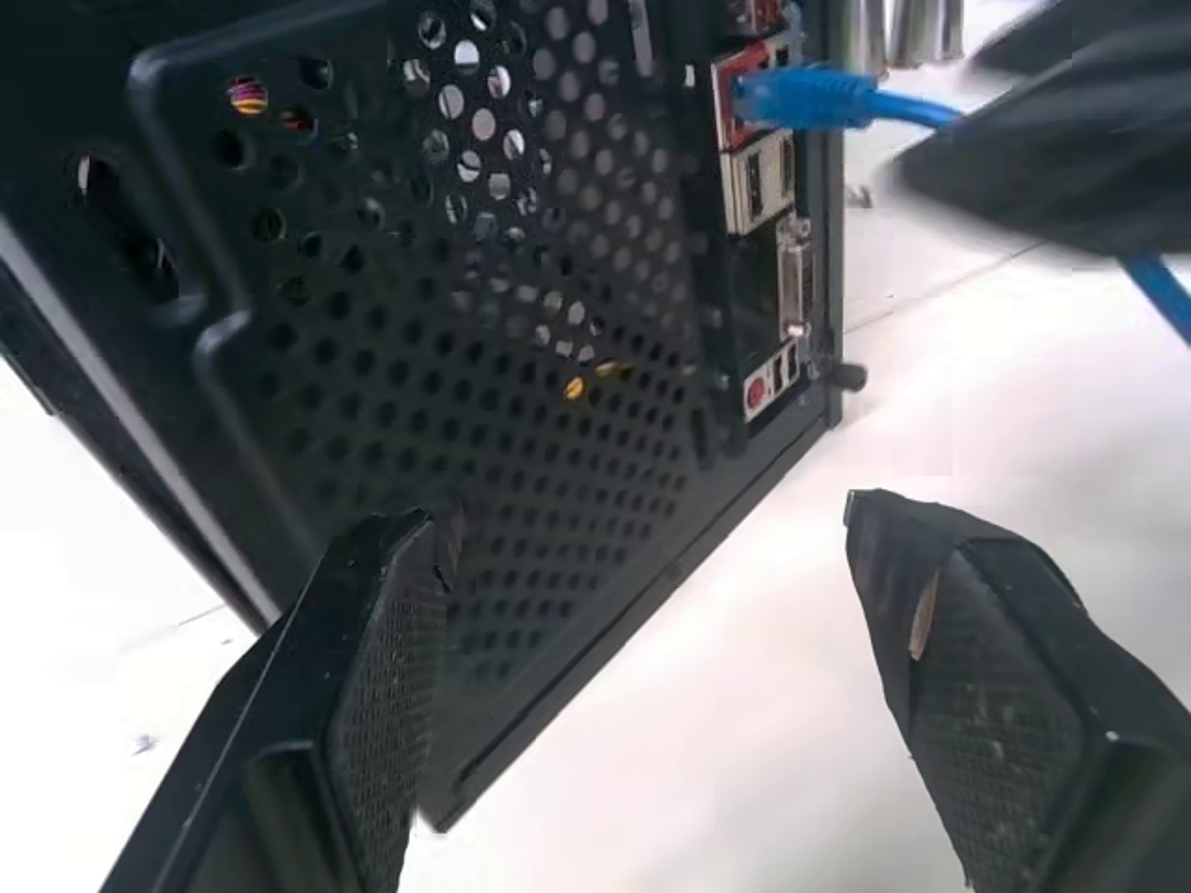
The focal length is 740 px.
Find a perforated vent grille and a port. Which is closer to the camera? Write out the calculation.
Perforated vent grille: pixel (449, 214), depth: about 12.5 cm
Port: pixel (754, 172), depth: about 18.6 cm
Comparison: 12.5 < 18.6
Closer: perforated vent grille
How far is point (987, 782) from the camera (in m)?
0.07
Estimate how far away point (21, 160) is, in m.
0.08
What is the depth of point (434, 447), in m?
0.14
